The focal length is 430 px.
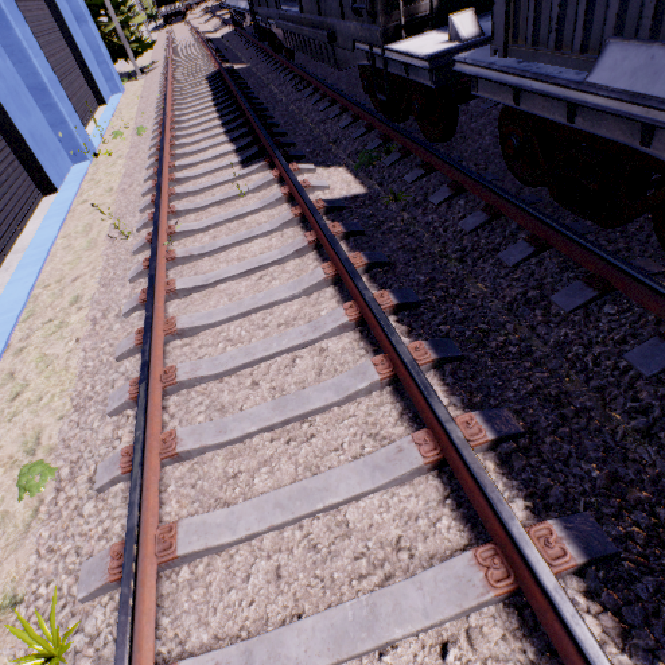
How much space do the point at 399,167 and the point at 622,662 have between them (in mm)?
5858

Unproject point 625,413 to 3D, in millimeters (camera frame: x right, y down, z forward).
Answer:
(1944, 534, 3036)

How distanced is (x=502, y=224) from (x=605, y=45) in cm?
189

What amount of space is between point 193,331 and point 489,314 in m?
2.90

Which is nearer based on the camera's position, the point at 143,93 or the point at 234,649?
the point at 234,649

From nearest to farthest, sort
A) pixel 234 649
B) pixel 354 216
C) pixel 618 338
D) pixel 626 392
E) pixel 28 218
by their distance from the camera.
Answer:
1. pixel 234 649
2. pixel 626 392
3. pixel 618 338
4. pixel 354 216
5. pixel 28 218

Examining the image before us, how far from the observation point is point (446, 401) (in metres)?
3.25

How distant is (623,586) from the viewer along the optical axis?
2303mm

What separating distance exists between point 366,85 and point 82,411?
21.6 ft

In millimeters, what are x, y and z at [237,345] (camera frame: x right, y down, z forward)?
(-944, 117, 4189)

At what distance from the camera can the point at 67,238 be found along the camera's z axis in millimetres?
7340

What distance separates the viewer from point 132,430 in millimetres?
3654

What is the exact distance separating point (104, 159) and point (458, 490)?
1180cm

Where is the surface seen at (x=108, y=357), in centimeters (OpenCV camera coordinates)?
(-243, 26, 452)

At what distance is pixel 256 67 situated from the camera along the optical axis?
15.2 m

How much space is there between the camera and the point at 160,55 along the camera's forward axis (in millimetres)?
24715

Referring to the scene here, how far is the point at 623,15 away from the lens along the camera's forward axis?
2923mm

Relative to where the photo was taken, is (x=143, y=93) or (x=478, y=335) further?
(x=143, y=93)

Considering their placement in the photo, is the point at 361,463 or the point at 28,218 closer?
the point at 361,463

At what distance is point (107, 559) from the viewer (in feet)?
9.01

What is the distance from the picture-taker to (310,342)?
3.97m

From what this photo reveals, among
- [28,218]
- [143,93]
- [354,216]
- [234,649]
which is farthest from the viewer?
[143,93]

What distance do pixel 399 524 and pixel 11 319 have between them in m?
5.72
